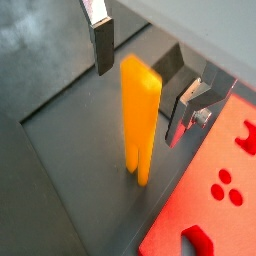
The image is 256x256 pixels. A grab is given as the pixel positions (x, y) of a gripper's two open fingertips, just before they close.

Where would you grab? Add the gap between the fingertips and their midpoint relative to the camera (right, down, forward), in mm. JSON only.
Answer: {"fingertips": [[103, 103], [175, 106]], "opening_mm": 69, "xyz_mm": [14, -17, 151]}

